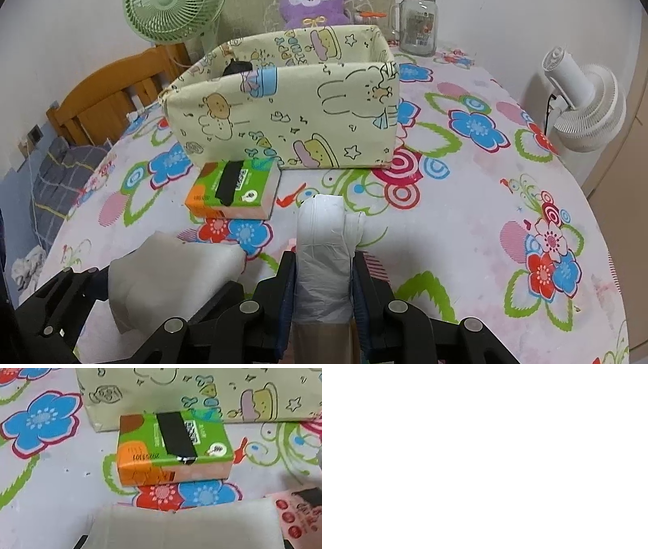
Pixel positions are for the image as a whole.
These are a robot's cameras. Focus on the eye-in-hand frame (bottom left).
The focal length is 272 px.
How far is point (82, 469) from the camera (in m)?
0.185
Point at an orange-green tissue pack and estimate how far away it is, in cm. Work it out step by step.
Pixel: (174, 447)
Edges: (117, 451), (229, 442)
Size in the image = sqrt((229 - 117)^2 + (451 - 442)^2) = 112 px
Real size ≈ 7.1 cm
Distance from the camera = focal length * real size / size in the image = 272 * 7.1 / 112 = 17.2 cm
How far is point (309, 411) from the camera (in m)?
0.211
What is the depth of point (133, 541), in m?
0.101
